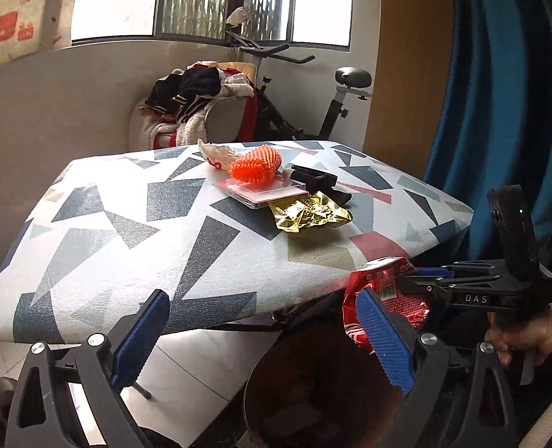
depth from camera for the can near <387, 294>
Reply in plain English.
Roughly 9.0 in from the viewpoint.

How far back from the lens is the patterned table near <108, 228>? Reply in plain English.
It's about 11.2 in away.

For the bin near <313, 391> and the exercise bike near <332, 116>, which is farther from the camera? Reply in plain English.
I think the exercise bike.

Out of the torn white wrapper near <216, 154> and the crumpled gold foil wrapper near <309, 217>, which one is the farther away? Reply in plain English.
the torn white wrapper

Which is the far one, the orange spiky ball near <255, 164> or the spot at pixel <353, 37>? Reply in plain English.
The spot at pixel <353, 37>, by depth.

